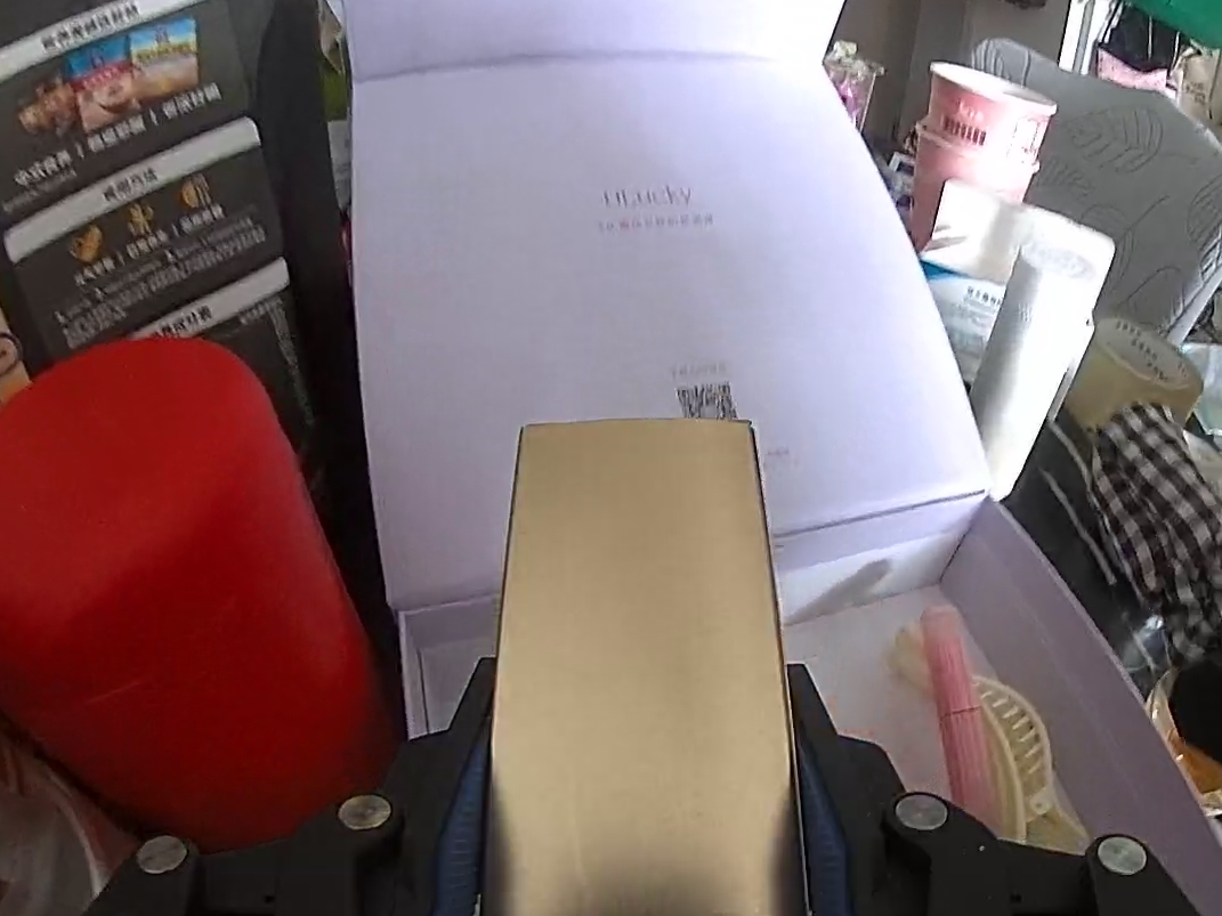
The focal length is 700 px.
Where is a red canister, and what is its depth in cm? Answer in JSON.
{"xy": [127, 566], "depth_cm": 10.3}
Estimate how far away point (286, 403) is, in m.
0.219
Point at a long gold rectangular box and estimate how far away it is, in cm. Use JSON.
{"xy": [640, 808], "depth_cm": 8.9}
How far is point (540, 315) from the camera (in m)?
0.230
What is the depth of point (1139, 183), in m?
0.483
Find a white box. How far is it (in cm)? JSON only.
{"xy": [520, 91], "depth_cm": 25.4}
